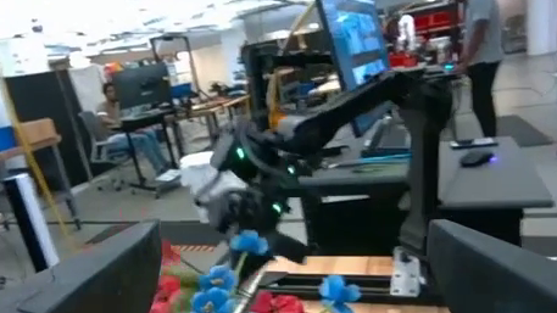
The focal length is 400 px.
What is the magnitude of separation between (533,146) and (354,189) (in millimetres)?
3451

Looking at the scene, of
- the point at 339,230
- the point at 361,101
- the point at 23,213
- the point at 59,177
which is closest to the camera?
the point at 361,101

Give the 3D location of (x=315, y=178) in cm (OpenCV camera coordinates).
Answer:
(10.5, 6.5, 115.7)

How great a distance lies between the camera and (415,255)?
73.0 cm

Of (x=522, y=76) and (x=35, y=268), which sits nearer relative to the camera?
(x=35, y=268)

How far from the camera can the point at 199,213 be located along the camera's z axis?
369.8 cm

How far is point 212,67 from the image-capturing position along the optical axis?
5070 mm

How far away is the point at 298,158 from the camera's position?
1.880ft

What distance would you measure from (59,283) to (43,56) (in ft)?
17.719

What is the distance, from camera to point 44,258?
9.065 feet

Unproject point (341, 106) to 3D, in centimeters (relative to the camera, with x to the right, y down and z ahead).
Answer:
(9.3, -7.3, 59.0)

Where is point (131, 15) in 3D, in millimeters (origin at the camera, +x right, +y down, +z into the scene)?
(-1812, -1733, 4793)

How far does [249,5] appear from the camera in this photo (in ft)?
16.289

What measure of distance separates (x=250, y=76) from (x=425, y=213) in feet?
2.216

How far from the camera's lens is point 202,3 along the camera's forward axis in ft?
16.125

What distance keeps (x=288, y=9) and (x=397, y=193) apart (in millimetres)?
4359

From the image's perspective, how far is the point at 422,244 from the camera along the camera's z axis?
0.709 metres

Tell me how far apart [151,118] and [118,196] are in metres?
1.094

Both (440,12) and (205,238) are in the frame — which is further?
(440,12)

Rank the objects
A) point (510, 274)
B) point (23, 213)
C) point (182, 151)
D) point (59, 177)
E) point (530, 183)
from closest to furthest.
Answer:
point (510, 274)
point (530, 183)
point (23, 213)
point (59, 177)
point (182, 151)

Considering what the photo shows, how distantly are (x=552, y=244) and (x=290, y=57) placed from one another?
202.5 cm

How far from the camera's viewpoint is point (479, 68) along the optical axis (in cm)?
332.5

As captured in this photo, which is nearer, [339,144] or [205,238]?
[339,144]
